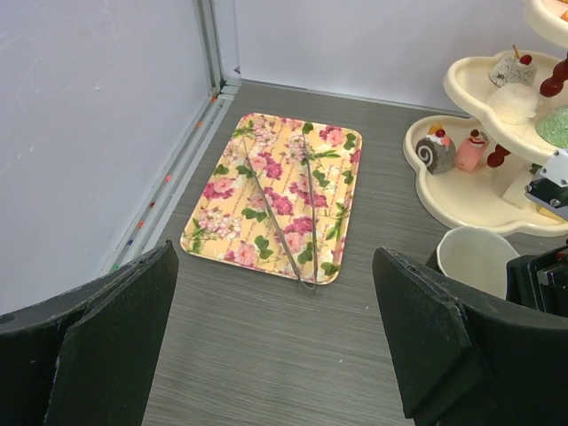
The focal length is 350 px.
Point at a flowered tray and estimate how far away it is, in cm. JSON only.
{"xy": [229, 230], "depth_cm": 48.3}
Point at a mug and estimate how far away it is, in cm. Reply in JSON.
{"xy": [470, 255], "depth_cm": 36.3}
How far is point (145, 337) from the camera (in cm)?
11.4
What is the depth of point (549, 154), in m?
0.379
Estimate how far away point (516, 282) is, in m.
0.245
